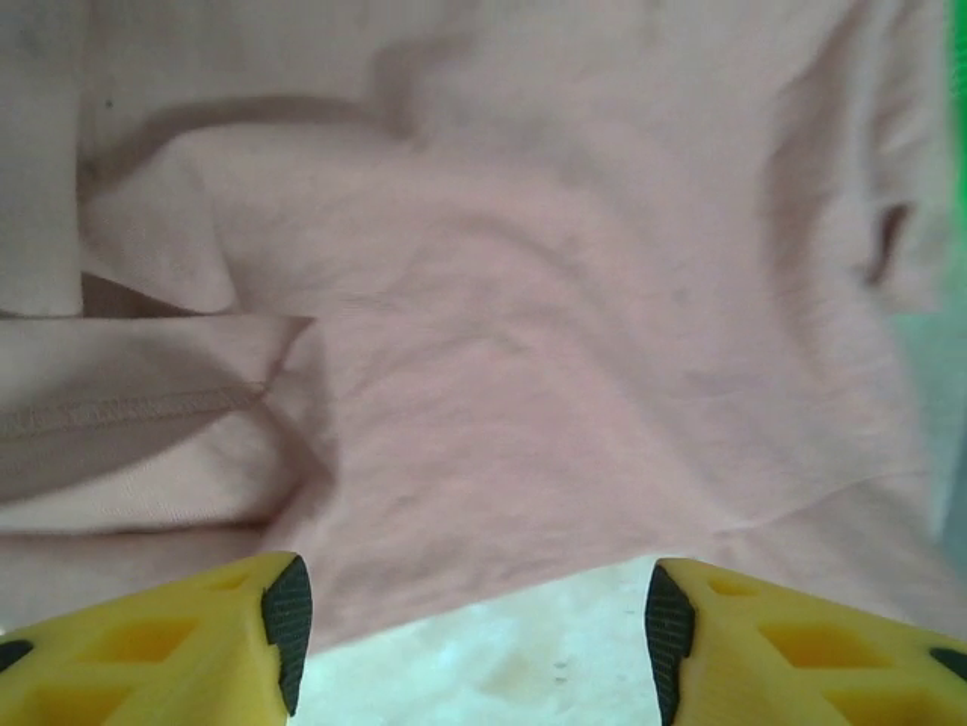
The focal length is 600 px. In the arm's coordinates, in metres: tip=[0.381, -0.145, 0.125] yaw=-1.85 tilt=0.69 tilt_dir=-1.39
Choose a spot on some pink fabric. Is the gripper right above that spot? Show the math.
Pink fabric: at (461, 303)
Where the gripper would land: (261, 430)
Error right in the picture ~ 0.074 m
Error up in the picture ~ 0.037 m
Picture right, in the arm's axes = (cos(yaw), sin(yaw)) = (cos(-1.85), sin(-1.85)) = (-0.276, -0.961)
Picture up, in the arm's axes = (-sin(yaw), cos(yaw)) = (0.961, -0.276)
Move = error right * picture right + error up * picture up = 0.074 * (-0.276, -0.961) + 0.037 * (0.961, -0.276) = (0.015, -0.081) m
Goal = tip + move = (0.381, -0.145) + (0.015, -0.081) = (0.396, -0.226) m
Distance to move = sqrt(0.015**2 + (-0.081)**2) = 0.082 m
Lined up (within 0.02 m)? 0.082 >= 0.02, so no
